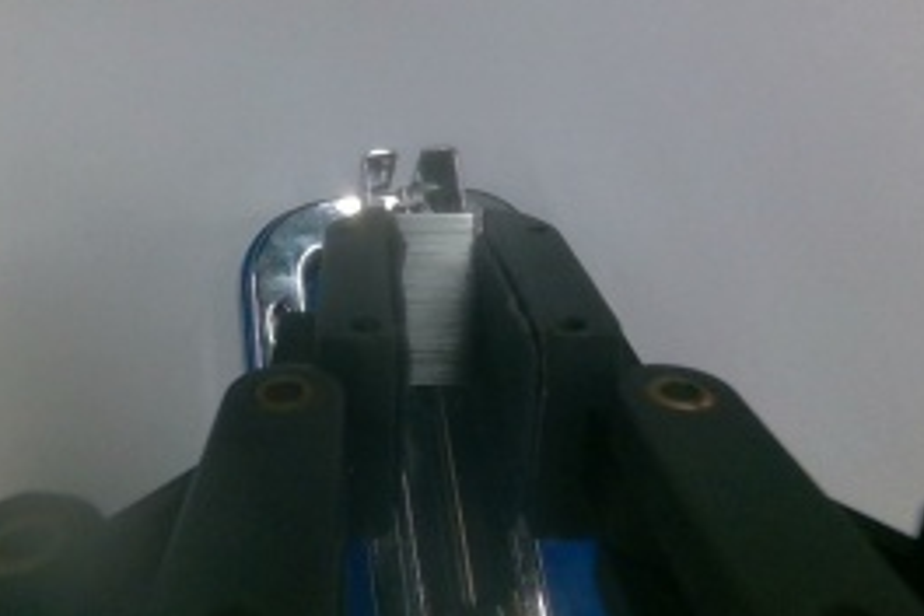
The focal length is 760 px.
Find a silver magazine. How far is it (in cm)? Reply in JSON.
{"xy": [432, 288], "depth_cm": 9.9}
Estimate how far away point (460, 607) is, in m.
0.087
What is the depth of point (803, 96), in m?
0.174
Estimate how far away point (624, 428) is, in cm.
6.6
